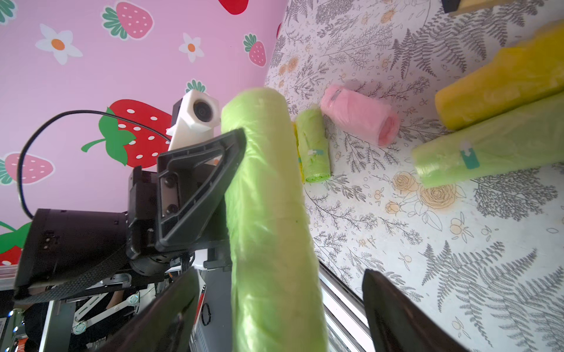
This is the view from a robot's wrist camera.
[INFO] the green roll at pixel column 473, row 160 lateral offset relative to the gripper: 201 mm right
[INFO] fingertip plane to the green roll at pixel column 473, row 160: 128 mm
[INFO] the pink roll at pixel column 359, row 114 left-right relation to gripper: right
[INFO] tool-frame up/down offset to the pink roll at pixel column 359, row 114: 29 mm up
[INFO] required vertical TCP shift to the green roll at pixel column 473, row 160, wrist frame: 6 mm up
[INFO] the pink roll at pixel column 359, row 114 offset from the gripper tips along pointing direction: 236 mm
